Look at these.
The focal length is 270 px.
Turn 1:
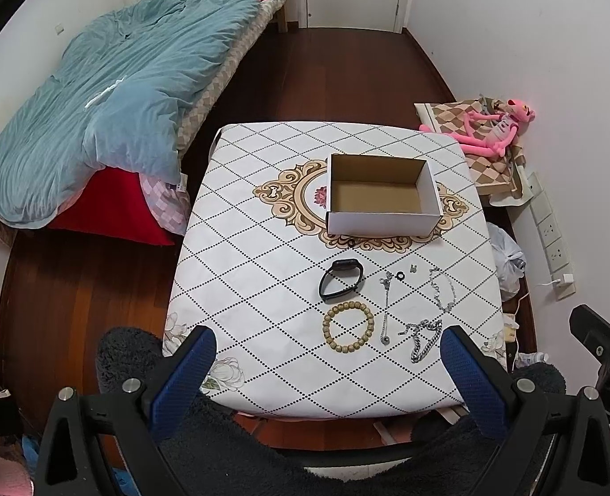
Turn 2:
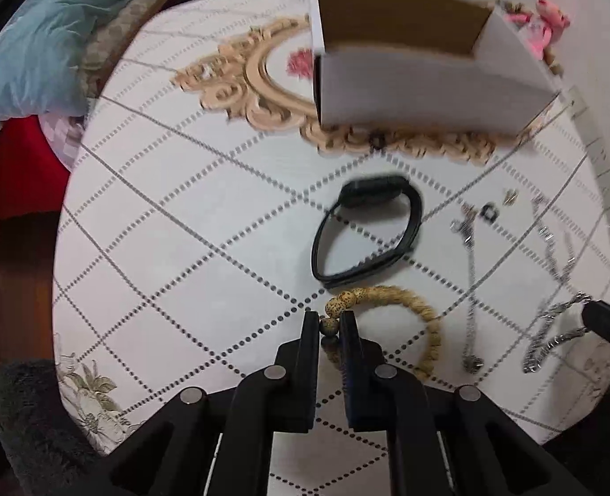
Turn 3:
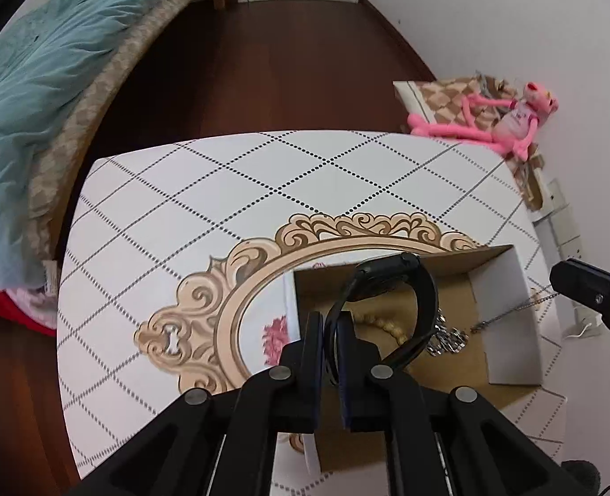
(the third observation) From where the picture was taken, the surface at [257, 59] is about 1038 millimeters away.
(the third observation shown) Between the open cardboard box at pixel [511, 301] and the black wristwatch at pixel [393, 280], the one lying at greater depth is the open cardboard box.
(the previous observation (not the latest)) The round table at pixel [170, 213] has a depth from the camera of 176 millimeters.
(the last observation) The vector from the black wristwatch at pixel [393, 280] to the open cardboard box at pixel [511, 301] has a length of 130 millimeters.
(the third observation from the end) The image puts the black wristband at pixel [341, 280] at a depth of 417 millimeters.
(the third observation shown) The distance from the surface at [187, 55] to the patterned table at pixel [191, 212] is 1355 millimeters.
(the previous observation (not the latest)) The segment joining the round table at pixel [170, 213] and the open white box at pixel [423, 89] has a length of 188 millimeters.
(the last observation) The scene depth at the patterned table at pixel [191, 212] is 240 millimeters.
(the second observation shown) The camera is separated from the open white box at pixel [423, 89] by 137 millimeters.
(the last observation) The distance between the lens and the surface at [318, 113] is 906 millimeters.
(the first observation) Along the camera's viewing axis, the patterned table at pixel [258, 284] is 421 millimeters out.
